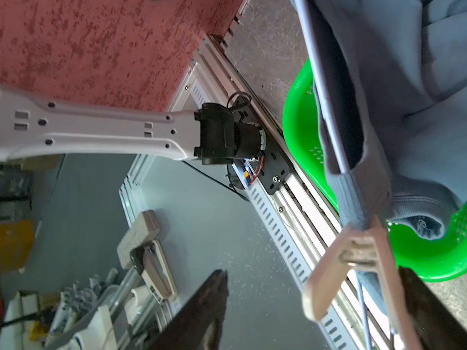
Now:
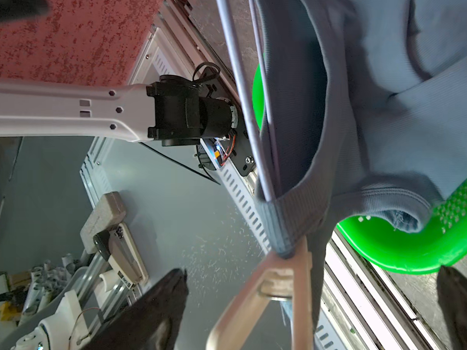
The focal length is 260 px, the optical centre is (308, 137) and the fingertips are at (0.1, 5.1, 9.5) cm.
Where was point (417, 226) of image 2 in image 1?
[440, 232]
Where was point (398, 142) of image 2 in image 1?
[416, 156]
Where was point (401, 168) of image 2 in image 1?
[418, 181]
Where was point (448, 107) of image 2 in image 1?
[459, 125]
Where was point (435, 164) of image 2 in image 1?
[451, 175]
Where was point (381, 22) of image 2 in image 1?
[397, 51]
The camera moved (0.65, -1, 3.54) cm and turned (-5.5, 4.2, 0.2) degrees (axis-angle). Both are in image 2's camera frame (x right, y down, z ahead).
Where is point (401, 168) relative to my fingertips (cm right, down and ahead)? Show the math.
Same point in image 1: (418, 181)
Lens distortion: small, but non-square pixels can throw off triangulation
Depth by eye ≈ 24.7 cm
Right of the camera ≈ 8.8 cm
Down from the camera ≈ 2.7 cm
Offset = (right, down, depth) − fingertips = (8.8, 2.7, 24.7) − (0.1, 5.1, 9.5) = (8.7, -2.4, 15.2) cm
Is that point where the fingertips would close? no
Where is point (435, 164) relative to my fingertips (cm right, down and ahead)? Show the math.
Same point in image 1: (451, 175)
Lens distortion: small, but non-square pixels can throw off triangulation
Depth by eye ≈ 23.2 cm
Right of the camera ≈ 11.4 cm
Down from the camera ≈ 2.2 cm
Offset = (right, down, depth) − fingertips = (11.4, 2.2, 23.2) − (0.1, 5.1, 9.5) = (11.3, -2.9, 13.7) cm
Is that point where the fingertips would close? no
